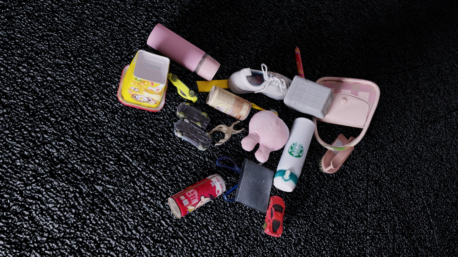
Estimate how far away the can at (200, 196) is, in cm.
77.9
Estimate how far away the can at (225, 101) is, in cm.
90.4
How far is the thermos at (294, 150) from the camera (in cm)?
92.6
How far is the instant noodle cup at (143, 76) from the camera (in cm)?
79.0
